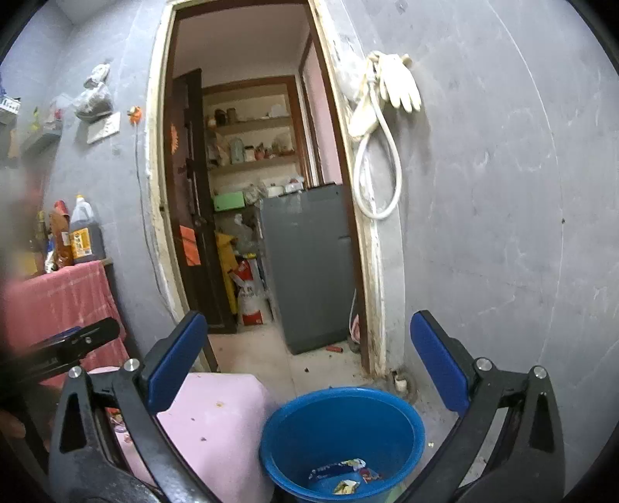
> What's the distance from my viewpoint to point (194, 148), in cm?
The camera is 141 cm from point (194, 148).
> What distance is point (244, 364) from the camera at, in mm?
The camera is 1186 mm from point (244, 364).
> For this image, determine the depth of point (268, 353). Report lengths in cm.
Around 127 cm.
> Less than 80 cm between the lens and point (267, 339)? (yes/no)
no
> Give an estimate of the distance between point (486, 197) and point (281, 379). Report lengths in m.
The distance is about 1.11 m.
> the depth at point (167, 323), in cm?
Depth: 72 cm.
